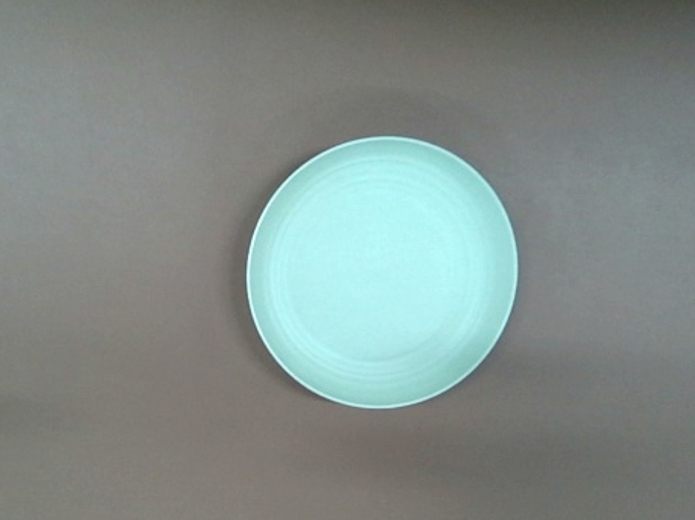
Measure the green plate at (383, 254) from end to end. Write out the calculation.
Physical span ≈ 22.5 cm
Endpoints: (381, 138), (381, 407)
Span in pixels = 407 − 138 = 269 px
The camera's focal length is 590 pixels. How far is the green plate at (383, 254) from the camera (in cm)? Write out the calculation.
Depth = focal length × physical span / span in pixels = 590 × 22.5 / 269 = 49.3 cm
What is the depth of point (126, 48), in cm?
47.9
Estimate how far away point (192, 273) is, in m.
0.515
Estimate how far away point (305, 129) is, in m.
0.493
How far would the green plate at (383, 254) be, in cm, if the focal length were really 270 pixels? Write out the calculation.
Depth = focal length × physical span / span in pixels = 270 × 22.5 / 269 = 22.6 cm
